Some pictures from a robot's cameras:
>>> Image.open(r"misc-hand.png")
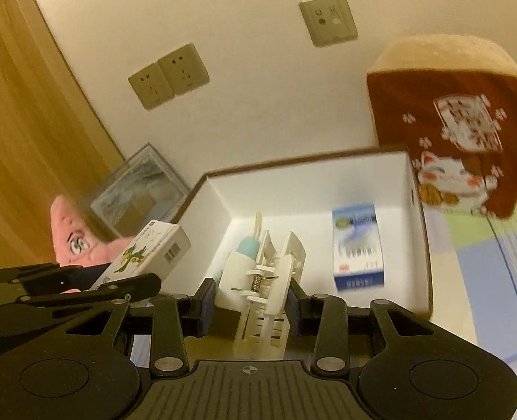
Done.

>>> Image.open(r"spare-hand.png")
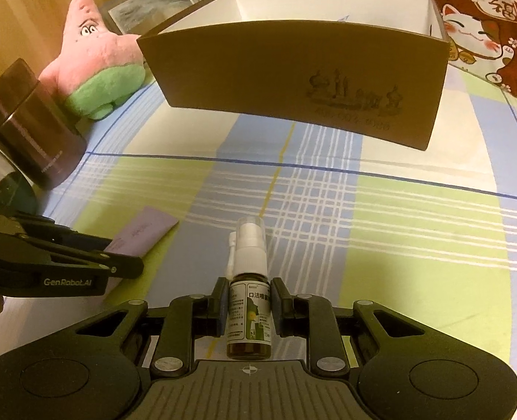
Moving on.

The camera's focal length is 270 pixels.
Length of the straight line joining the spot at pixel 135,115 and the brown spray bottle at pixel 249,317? Approx. 0.379 metres.
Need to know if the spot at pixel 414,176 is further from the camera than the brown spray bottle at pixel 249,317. Yes.
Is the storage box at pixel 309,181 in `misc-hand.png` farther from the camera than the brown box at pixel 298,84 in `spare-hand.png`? Yes.
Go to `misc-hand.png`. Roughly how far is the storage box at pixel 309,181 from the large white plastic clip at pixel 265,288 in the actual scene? Approx. 0.312 metres.
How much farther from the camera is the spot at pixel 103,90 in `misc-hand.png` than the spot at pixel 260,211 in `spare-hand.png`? 0.293 metres.
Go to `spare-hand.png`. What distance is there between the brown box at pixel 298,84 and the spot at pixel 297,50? Approx. 0.039 metres.
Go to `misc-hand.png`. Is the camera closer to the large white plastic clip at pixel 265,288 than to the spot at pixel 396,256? Yes.
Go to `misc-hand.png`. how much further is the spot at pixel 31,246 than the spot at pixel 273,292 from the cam Approx. 0.242 metres.
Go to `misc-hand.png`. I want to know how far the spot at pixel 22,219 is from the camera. Approx. 0.361 metres.
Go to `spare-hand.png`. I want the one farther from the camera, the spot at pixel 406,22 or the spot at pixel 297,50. The spot at pixel 406,22.
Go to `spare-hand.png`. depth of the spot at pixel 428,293 Approx. 0.165 metres.
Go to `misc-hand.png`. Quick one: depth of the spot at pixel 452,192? Approx. 0.334 metres.
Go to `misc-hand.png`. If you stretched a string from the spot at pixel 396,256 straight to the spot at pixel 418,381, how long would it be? Approx. 0.341 metres.
